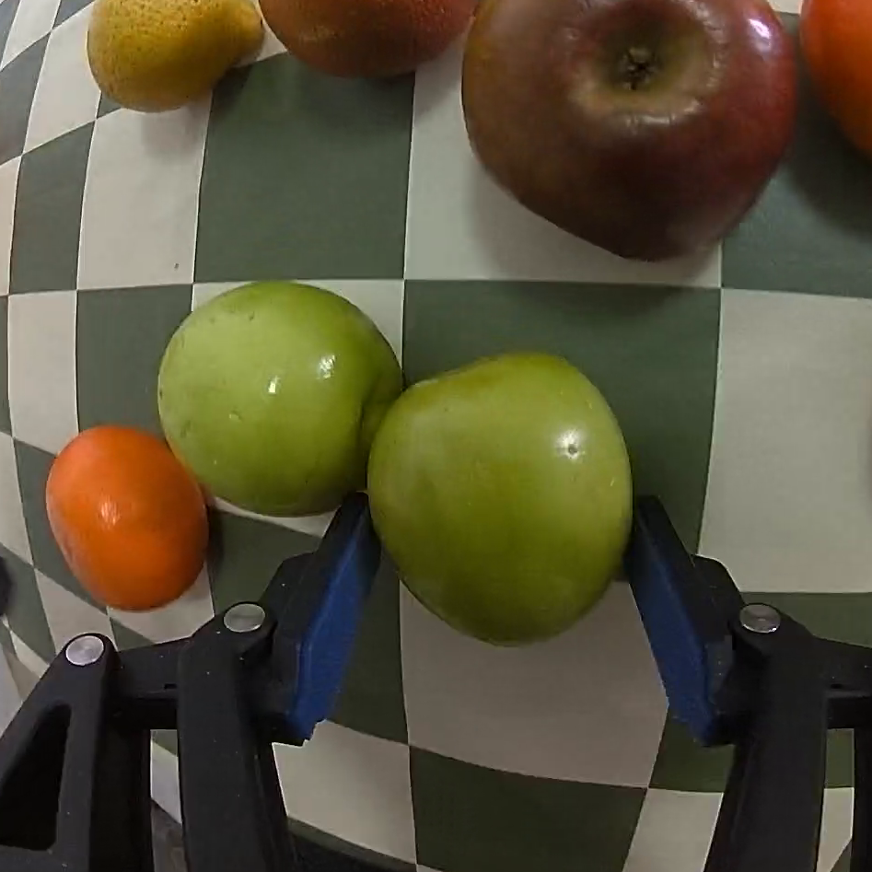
Operator: If the wrist camera were rolled a half turn about its viewing axis before the shot, which side of the orange at (x=127, y=516) would the green apple at (x=501, y=470) appear on, left or right?
Robot: left
Operator: Is `depth(the dark red apple at (x=629, y=79)) - depth(the orange at (x=127, y=516))` negative or positive?
Robot: negative
Operator: A list sorted from nearest to farthest from the camera puts the dark red apple at (x=629, y=79) before the orange at (x=127, y=516). Is that order wrong or correct?
Robot: correct
Operator: If a horizontal line swept down the image from its top edge, which would it touch first, the dark red apple at (x=629, y=79) or the green apple at (x=501, y=470)?
Robot: the dark red apple
Operator: Would pulling the orange at (x=127, y=516) toward the dark red apple at (x=629, y=79) mean dragging it to the right in the image?
Robot: yes
Operator: If you slide a sheet of paper down over the printed photo from its top edge, which of the green apple at (x=501, y=470) or the dark red apple at (x=629, y=79) gets hidden first?
Robot: the dark red apple
